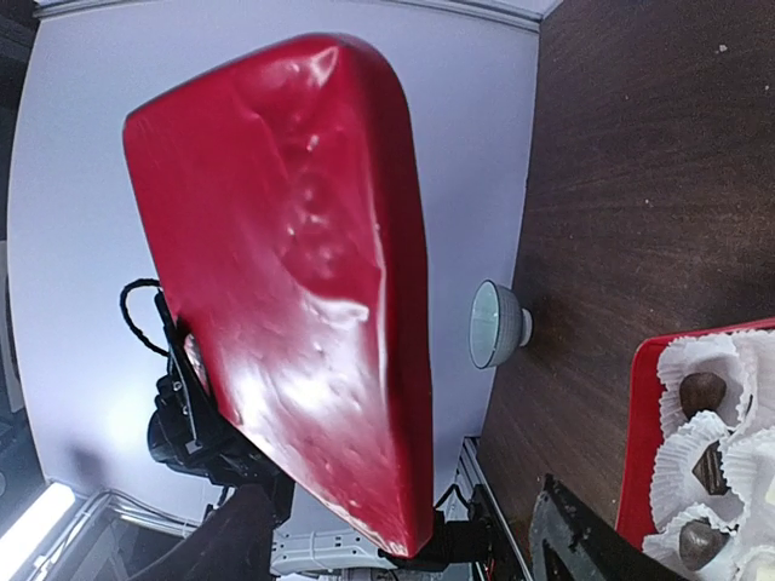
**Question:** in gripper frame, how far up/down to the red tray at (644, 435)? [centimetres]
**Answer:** down by 7.9 centimetres

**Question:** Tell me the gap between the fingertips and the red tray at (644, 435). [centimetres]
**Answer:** 19.4 centimetres

